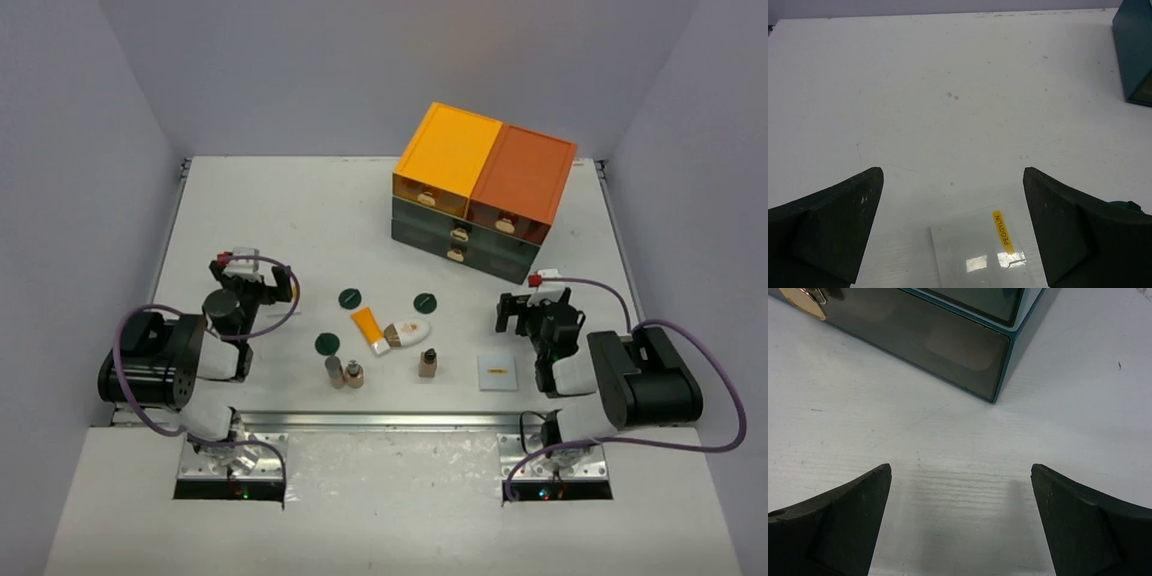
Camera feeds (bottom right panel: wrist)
**Question:** does the gripper need to shift right to line up with the gold handle seen at [805, 303]
Answer yes or no.
**Answer:** no

**Question:** If the end effector travels 9.4 inches straight along where it's pointed, does it stop short of the gold handle seen at [805, 303]? Answer yes or no.
**Answer:** no

